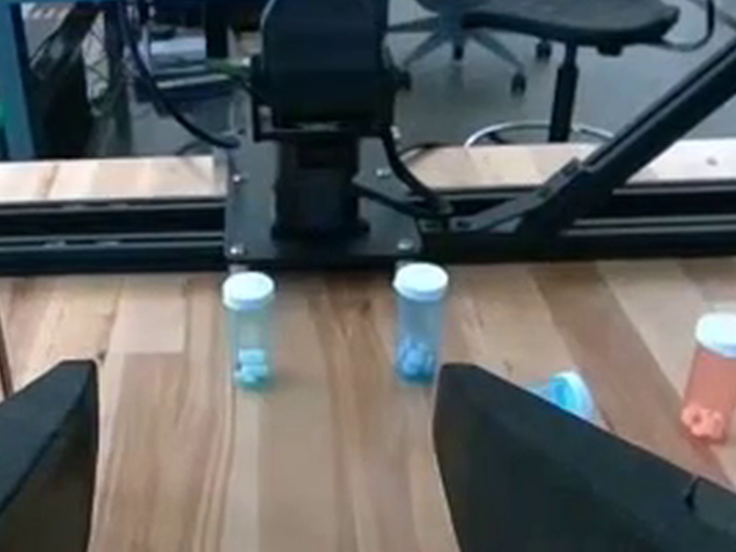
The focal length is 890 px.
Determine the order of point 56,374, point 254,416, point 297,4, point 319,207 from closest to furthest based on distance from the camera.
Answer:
point 56,374
point 254,416
point 297,4
point 319,207

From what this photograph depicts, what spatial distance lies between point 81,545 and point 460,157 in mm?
657

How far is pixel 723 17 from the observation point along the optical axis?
3295 millimetres

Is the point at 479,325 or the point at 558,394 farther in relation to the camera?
the point at 479,325

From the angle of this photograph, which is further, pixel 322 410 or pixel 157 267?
pixel 157 267

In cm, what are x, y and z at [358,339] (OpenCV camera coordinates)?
(-0.8, 3.7, 52.7)

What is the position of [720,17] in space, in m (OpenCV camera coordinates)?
(1.190, -0.892, 3.292)

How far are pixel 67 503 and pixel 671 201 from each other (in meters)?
0.611

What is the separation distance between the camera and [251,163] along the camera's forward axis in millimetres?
660

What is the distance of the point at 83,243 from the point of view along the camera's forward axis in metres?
0.580

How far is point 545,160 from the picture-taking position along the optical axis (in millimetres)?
725

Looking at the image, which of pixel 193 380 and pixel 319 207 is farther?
pixel 319 207

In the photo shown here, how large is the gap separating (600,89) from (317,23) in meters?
2.541

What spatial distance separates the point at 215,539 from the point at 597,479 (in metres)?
0.341

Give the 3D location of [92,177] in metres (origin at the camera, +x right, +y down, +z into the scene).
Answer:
(-0.223, -0.080, 0.693)

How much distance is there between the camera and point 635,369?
0.515 meters

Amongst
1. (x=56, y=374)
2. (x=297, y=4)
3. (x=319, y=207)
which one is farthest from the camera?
(x=319, y=207)

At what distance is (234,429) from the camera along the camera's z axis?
0.456 meters

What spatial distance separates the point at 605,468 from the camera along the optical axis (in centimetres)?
8.2

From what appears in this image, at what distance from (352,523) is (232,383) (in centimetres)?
11.6

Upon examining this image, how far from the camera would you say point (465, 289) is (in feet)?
1.899

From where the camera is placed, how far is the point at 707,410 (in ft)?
1.530

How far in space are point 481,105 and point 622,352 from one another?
8.011ft
